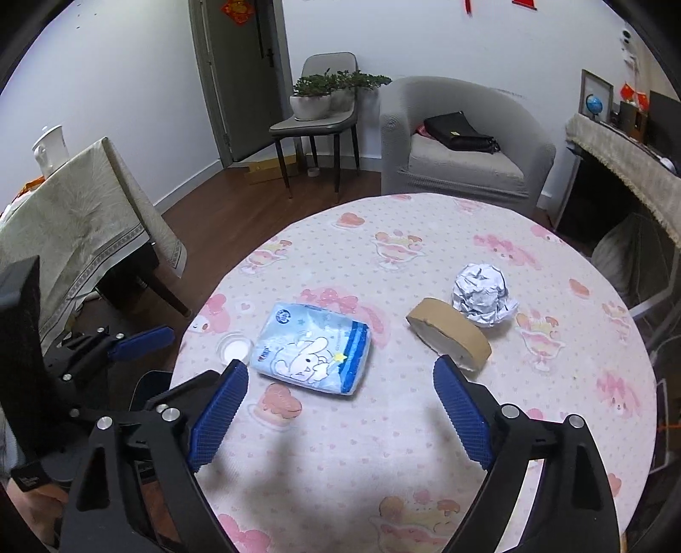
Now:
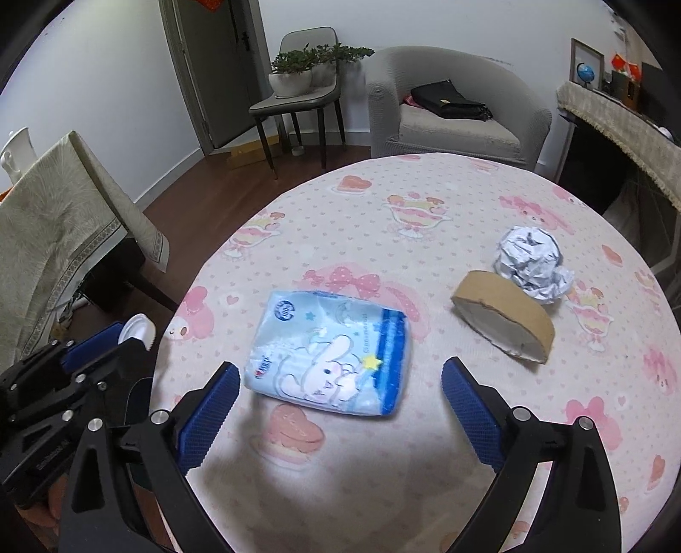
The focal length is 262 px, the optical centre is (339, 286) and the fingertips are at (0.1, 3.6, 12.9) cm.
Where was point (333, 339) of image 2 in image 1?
[315, 339]
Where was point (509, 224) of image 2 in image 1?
[472, 261]
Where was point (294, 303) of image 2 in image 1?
[290, 312]
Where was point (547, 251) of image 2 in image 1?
[491, 284]
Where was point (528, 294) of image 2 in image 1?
[470, 318]
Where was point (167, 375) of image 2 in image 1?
[188, 358]
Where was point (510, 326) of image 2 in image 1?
[449, 342]
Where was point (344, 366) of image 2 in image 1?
[320, 357]
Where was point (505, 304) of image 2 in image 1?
[446, 325]
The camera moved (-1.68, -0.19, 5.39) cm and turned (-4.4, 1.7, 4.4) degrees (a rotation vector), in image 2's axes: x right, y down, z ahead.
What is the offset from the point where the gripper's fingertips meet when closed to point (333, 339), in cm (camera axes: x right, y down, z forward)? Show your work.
In image 1: (315, 339)
Lens distortion: small
Corrected for the turn = (315, 339) rotated by (4.4, -1.7, -4.4) degrees = (311, 320)
Disparity in x = 311 - 333 = -22 px
Pixels from centre = 311 - 339 = -28 px
Depth = (focal length * move right - pixels from centre * move ahead) / disparity = (262 * (-1.68) - (-28) * 5.39) / (-22) = (-440.16 - (-150.92)) / (-22) = -289.24 / (-22) = 13.1 cm
Right of the camera = (x - centre x) * depth / focal length = (333 - 339) * 13.1 / 262 = -0.3 cm
Down from the camera = (y - centre y) * depth / focal length = (339 - 286) * 13.1 / 262 = 2.6 cm
Offset = (right, down, depth) - fingertips = (-0.3, 2.6, 13.1) - (0.1, 3.6, 12.9) = (-0.4, -1.0, 0.2) cm
Between the fingers? yes
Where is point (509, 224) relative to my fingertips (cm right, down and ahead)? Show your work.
In image 1: (472, 261)
Lens distortion: too large to triangulate
Depth ≈ 18.6 cm
Right of the camera ≈ 14.6 cm
Down from the camera ≈ -5.3 cm
Offset = (right, down, depth) - fingertips = (14.6, -5.3, 18.6) - (0.1, 3.6, 12.9) = (14.5, -8.9, 5.7) cm
Between the fingers? no
